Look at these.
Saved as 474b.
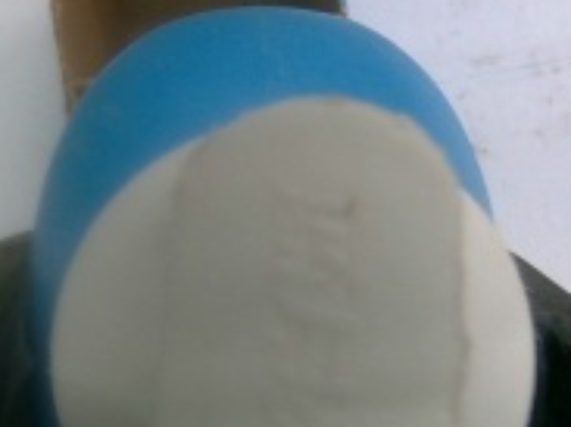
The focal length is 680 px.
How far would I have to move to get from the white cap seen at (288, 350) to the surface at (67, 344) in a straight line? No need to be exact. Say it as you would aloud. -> one inch
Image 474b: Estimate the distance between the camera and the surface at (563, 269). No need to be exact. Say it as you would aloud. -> sixteen inches
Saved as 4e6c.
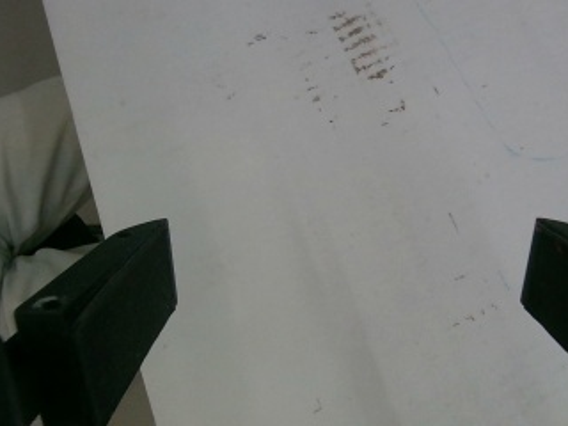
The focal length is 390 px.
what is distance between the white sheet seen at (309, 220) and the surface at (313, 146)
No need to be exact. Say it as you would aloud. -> two inches
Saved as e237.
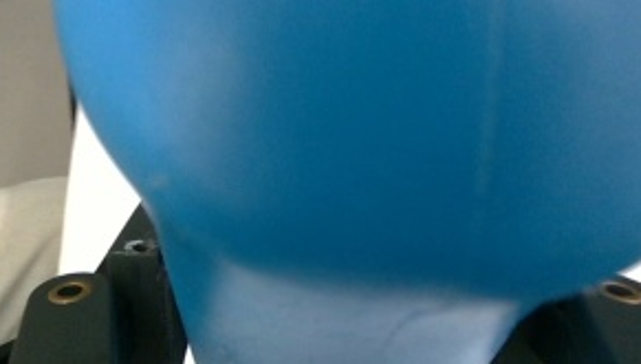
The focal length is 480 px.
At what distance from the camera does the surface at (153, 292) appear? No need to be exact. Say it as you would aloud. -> three inches
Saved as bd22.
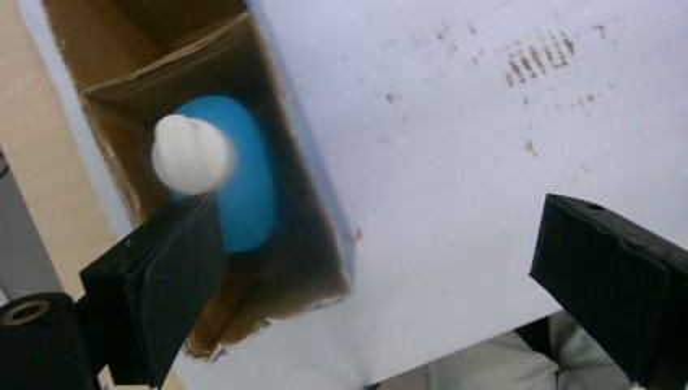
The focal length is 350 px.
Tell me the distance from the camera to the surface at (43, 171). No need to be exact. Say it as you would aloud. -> fourteen inches
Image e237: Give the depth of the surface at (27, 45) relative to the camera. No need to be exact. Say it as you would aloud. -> fifty-two inches
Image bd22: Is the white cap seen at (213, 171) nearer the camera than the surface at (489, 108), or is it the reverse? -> the white cap seen at (213, 171)
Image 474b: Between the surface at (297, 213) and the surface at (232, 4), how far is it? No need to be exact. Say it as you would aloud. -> fourteen inches
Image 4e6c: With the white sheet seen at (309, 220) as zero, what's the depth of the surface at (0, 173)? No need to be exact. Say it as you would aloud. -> seven inches
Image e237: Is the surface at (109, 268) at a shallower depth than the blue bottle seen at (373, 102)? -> no
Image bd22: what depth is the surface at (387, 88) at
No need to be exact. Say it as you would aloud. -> thirteen inches
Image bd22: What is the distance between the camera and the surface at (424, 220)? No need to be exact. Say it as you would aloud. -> thirteen inches
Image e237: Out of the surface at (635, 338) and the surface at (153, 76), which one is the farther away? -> the surface at (635, 338)
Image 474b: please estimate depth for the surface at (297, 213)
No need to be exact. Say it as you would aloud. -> three inches
